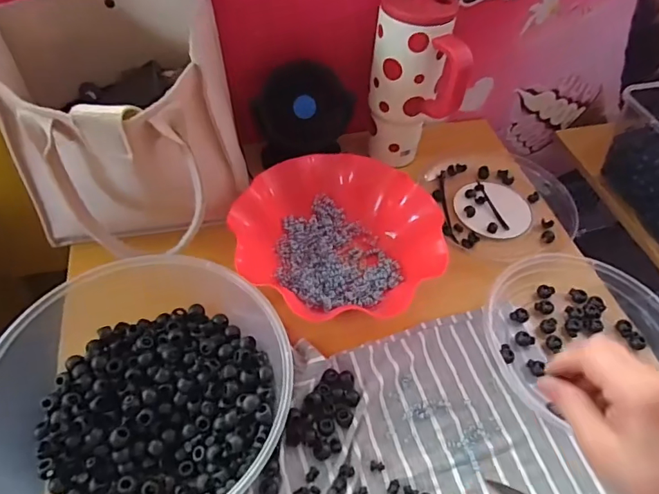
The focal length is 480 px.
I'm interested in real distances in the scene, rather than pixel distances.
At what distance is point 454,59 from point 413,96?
0.246 feet

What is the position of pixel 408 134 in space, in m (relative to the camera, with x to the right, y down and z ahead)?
(0.105, -0.150, 0.645)

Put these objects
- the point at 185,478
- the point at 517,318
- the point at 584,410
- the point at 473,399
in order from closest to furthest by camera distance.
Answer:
the point at 584,410, the point at 185,478, the point at 473,399, the point at 517,318

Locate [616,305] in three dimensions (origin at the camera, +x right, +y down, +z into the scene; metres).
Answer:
(0.321, 0.066, 0.541)

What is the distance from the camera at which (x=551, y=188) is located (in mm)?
644

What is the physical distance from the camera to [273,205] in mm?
568

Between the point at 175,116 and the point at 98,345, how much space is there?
0.218 metres

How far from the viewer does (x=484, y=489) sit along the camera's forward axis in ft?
1.371

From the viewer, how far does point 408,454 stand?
1.413ft

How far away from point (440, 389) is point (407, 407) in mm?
39

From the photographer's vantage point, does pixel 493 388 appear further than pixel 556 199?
No

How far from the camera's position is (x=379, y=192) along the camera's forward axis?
1.967 ft

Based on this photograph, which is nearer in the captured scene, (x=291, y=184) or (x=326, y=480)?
(x=326, y=480)

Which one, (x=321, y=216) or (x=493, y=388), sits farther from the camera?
(x=321, y=216)

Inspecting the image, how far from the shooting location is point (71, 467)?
1.283 ft

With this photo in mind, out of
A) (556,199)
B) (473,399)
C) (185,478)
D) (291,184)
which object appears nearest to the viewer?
(185,478)

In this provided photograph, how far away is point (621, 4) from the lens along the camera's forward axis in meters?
0.662

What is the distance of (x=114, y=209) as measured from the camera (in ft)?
1.573

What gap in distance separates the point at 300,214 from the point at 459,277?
200mm

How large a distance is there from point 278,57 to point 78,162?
286mm

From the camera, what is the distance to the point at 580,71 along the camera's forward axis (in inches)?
29.25

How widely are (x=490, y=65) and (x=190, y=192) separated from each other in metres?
0.482

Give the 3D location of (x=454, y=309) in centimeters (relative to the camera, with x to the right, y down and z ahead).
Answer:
(13.7, 6.9, 52.9)
